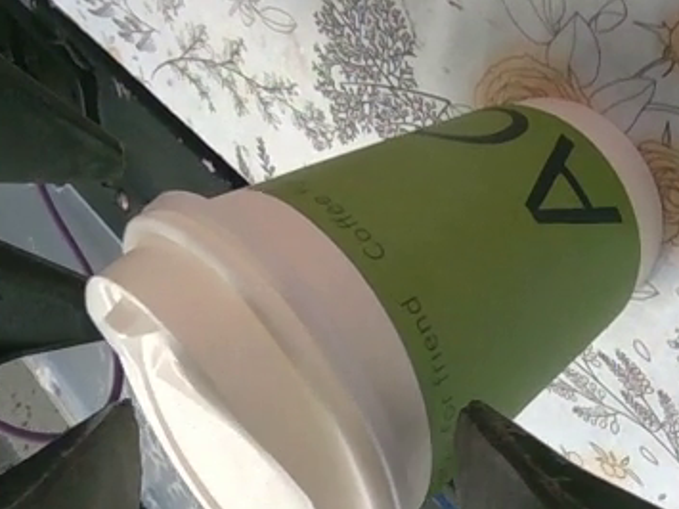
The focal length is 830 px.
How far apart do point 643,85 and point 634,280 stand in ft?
0.151

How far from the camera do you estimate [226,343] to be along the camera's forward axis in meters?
0.142

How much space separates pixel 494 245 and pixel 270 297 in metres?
0.052

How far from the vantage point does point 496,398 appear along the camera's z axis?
16.6 cm

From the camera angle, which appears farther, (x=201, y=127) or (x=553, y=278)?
(x=201, y=127)

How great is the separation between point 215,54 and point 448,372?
224 mm

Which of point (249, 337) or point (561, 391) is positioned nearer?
point (249, 337)

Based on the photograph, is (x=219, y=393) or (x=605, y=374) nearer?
(x=219, y=393)

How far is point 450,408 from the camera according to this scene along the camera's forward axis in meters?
0.154

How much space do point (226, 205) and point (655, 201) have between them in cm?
10.9

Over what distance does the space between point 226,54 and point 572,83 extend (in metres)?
0.164

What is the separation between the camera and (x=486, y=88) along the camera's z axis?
0.237m

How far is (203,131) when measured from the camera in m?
0.376

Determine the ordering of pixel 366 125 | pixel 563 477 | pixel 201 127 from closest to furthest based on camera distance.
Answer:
pixel 563 477, pixel 366 125, pixel 201 127

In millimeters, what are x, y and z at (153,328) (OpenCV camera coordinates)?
(-34, 13, 148)

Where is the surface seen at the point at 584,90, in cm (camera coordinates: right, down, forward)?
(6.1, -4.1, 21.3)

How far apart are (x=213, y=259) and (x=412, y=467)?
5.2 centimetres

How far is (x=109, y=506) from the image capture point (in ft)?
0.386

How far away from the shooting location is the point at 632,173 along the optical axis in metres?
0.202

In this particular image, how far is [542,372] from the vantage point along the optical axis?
178 mm

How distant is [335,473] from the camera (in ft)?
0.467

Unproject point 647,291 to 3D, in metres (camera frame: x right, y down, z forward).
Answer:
(0.082, 0.010, 0.224)

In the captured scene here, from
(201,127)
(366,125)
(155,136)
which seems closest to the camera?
(366,125)
